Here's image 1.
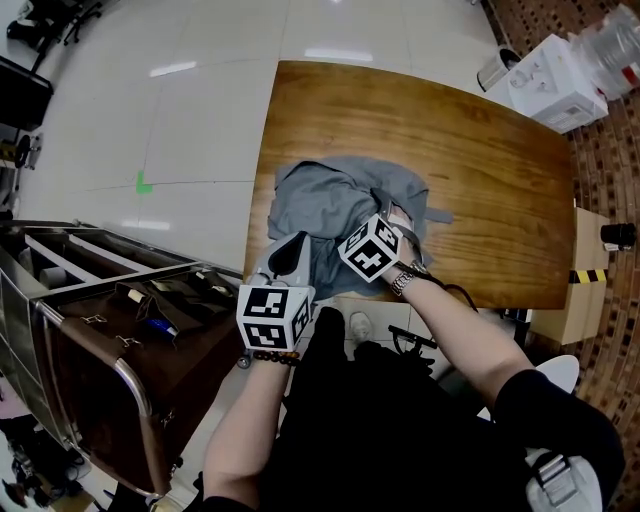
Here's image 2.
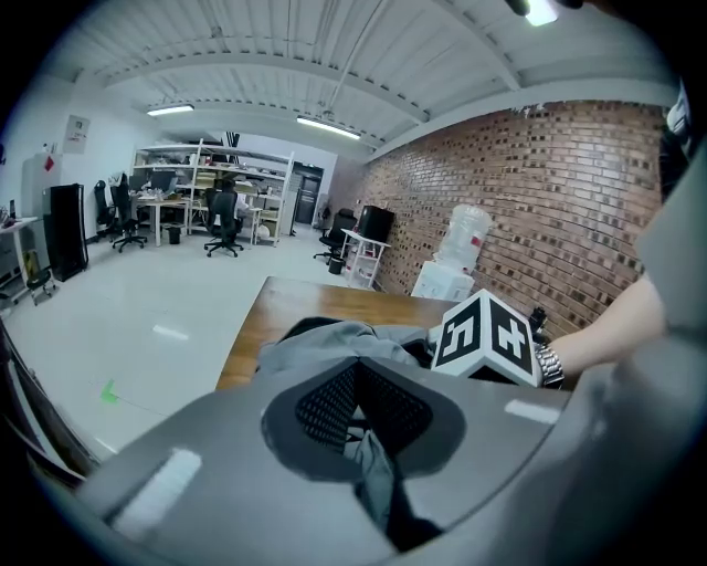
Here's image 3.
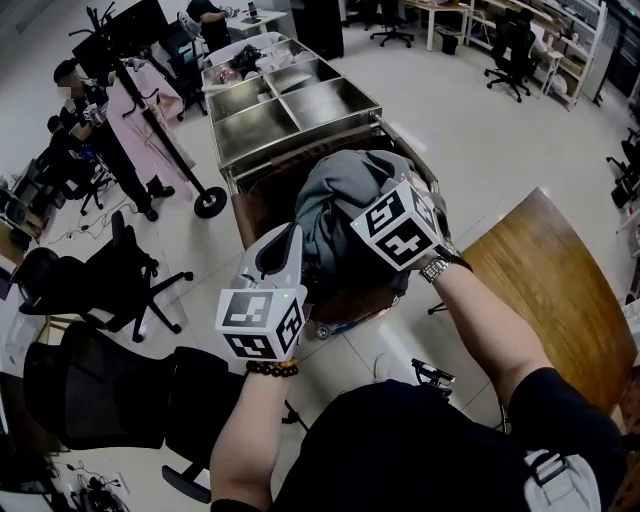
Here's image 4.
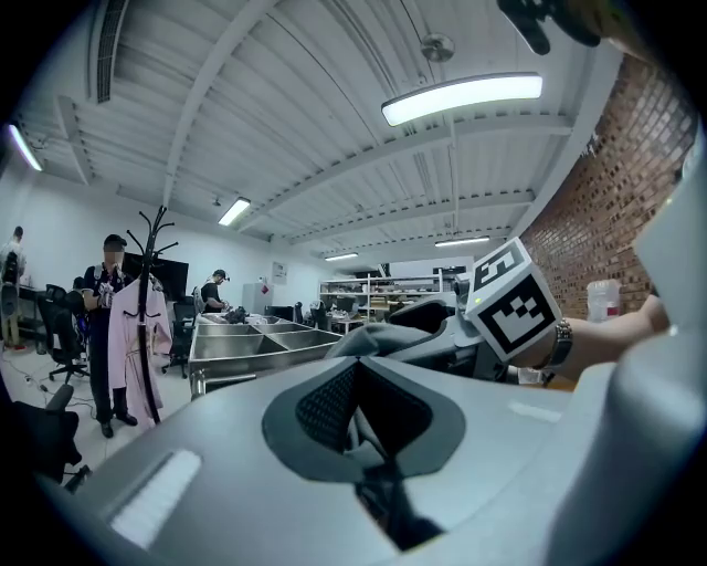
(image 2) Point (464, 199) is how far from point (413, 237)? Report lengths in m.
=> ~0.92 m
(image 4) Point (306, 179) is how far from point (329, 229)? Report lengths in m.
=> Close to 1.48 m.
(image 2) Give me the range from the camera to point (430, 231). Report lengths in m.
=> Depth: 2.15 m.
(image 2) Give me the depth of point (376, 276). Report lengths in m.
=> About 3.21 m.
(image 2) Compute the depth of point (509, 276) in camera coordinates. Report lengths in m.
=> Maybe 1.18 m.
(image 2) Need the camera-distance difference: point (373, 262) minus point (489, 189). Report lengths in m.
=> By about 1.79 m.
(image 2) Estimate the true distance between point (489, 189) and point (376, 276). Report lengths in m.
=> Estimated: 2.31 m.
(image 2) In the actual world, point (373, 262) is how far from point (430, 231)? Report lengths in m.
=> It's about 1.28 m.
